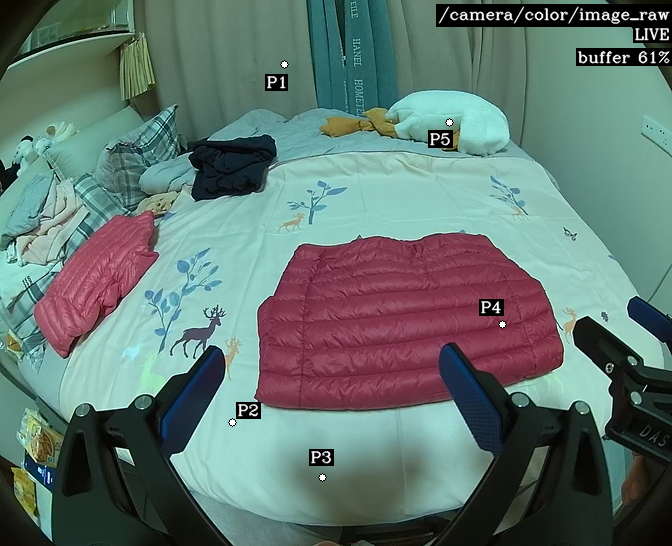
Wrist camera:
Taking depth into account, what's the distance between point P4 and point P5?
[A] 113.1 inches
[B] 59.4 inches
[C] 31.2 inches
C
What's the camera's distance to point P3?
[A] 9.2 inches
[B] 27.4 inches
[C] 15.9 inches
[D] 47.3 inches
A
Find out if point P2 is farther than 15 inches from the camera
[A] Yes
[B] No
B
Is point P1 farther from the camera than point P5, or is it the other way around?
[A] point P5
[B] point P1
B
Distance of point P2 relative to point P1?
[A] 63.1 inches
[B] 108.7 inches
A
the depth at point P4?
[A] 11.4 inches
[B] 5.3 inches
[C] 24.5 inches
A
